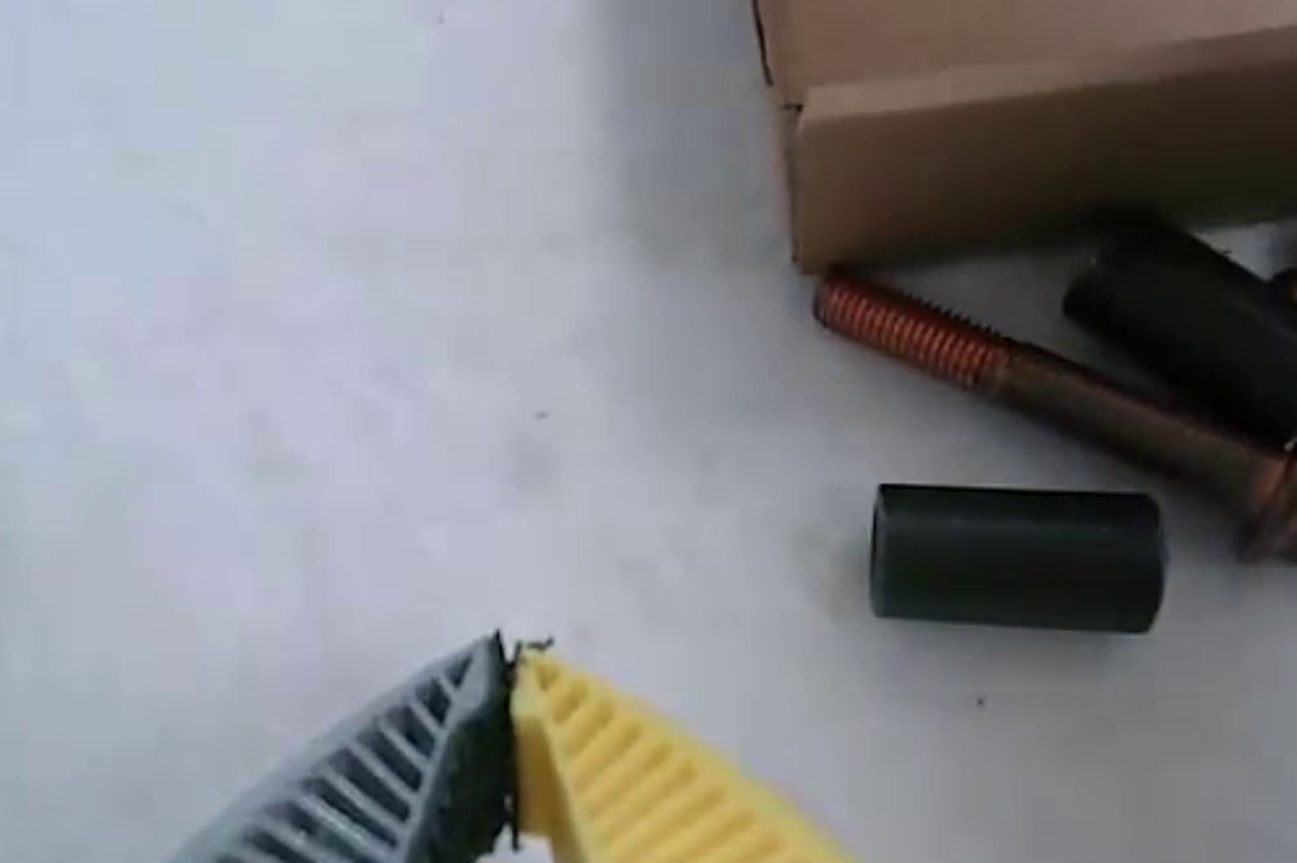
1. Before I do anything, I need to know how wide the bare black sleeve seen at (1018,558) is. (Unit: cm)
approx. 1.8 centimeters
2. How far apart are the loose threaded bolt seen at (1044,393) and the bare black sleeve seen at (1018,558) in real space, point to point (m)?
approx. 0.027 meters
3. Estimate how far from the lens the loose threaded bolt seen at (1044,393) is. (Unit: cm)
approx. 16.5 centimeters
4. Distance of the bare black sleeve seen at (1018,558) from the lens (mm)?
approx. 151 millimeters
